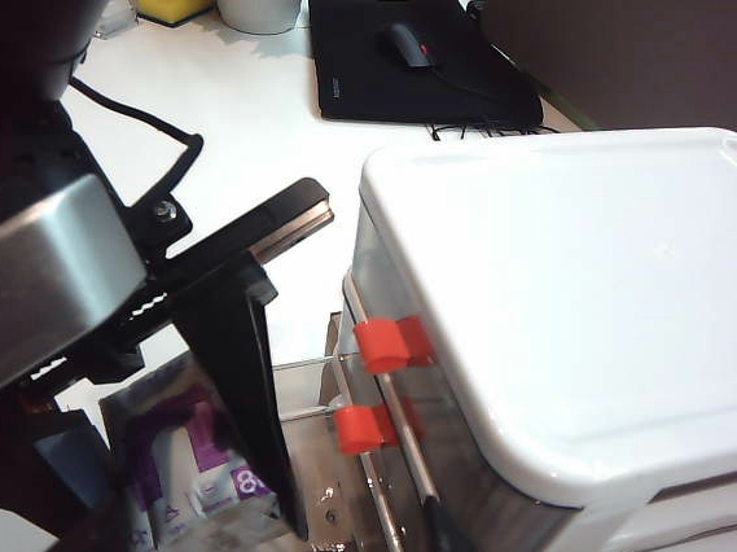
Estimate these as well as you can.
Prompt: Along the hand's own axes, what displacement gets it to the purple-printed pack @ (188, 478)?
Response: Left by 1.4 in, down by 2.3 in and forward by 2.3 in

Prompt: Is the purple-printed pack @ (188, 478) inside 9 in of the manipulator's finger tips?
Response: Yes

